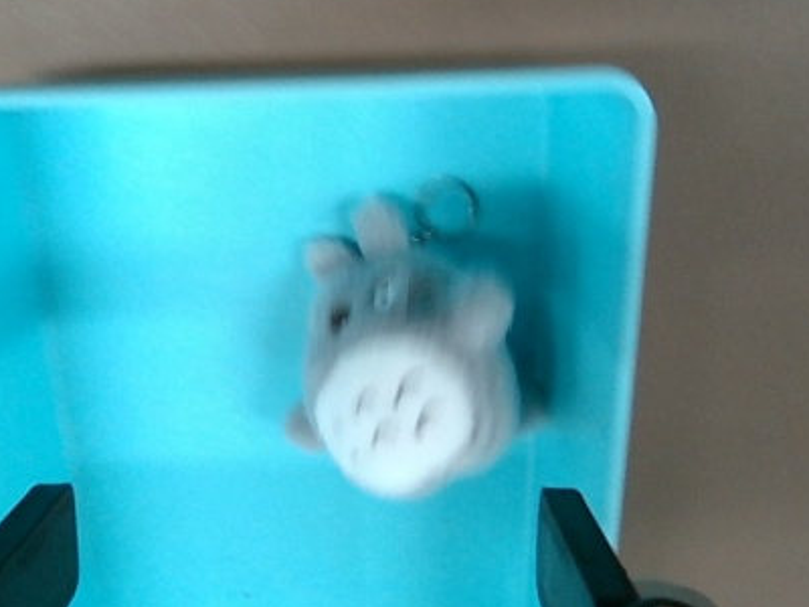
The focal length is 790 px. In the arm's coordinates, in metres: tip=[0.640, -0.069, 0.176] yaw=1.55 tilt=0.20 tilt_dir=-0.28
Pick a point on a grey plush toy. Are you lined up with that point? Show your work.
Grey plush toy: at (411, 375)
Going straight down, the gripper lands at: (347, 297)
Offset right in the image ≈ 0.023 m
Offset up in the image ≈ -0.017 m
Image right, in the arm's axes = (cos(yaw), sin(yaw)) = (cos(1.55), sin(1.55)) = (0.021, 1.000)
Image up, in the arm's axes = (-sin(yaw), cos(yaw)) = (-1.000, 0.021)
Move = offset right · image right + offset up · image up = 0.023 · (0.021, 1.000) + (-0.017) · (-1.000, 0.021) = (0.017, 0.023) m
Goal = tip + move = (0.640, -0.069) + (0.017, 0.023) = (0.657, -0.046) m
Distance to move = √(0.017² + 0.023²) = 0.029 m
Lined up (within 0.02 m)? 0.029 ≥ 0.02, so no
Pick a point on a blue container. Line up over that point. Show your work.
Blue container: at (77, 290)
Going straight down, the gripper lands at: (347, 297)
Offset right in the image ≈ -0.122 m
Offset up in the image ≈ -0.010 m
Image right, in the arm's axes = (cos(yaw), sin(yaw)) = (cos(1.55), sin(1.55)) = (0.021, 1.000)
Image up, in the arm's axes = (-sin(yaw), cos(yaw)) = (-1.000, 0.021)
Move = offset right · image right + offset up · image up = -0.122 · (0.021, 1.000) + (-0.010) · (-1.000, 0.021) = (0.007, -0.122) m
Goal = tip + move = (0.640, -0.069) + (0.007, -0.122) = (0.647, -0.191) m
Distance to move = √(0.007² + (-0.122)²) = 0.122 m
Lined up before the move (within 0.02 m)? 0.122 ≥ 0.02, so no
